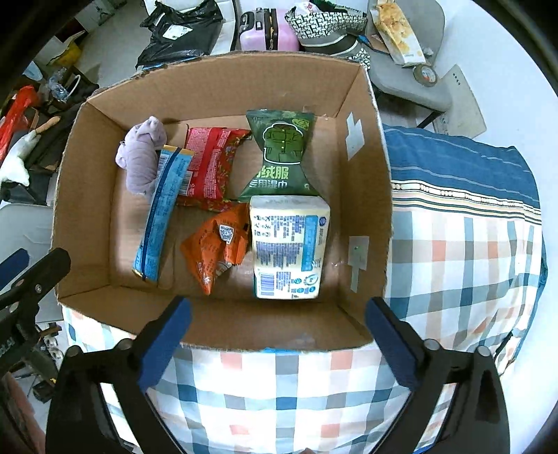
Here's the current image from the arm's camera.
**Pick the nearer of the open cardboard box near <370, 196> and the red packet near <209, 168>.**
the open cardboard box

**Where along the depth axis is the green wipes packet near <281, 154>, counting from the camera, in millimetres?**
approximately 189 mm

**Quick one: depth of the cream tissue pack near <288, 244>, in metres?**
approximately 0.169 m

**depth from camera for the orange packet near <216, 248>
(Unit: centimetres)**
approximately 19.8 cm

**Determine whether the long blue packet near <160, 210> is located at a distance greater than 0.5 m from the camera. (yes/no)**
no

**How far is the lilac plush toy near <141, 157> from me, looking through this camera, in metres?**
approximately 0.203 m

